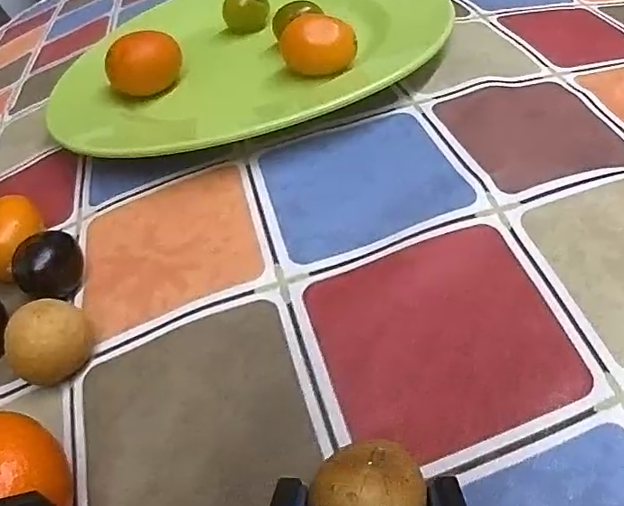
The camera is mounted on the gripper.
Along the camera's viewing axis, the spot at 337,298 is 16.7 cm out.
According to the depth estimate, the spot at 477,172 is 19.7 cm from the camera.
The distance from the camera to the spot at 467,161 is 20.2 cm.
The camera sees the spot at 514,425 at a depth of 12.9 cm.
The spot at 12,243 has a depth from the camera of 19.4 cm.
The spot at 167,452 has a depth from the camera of 14.2 cm.
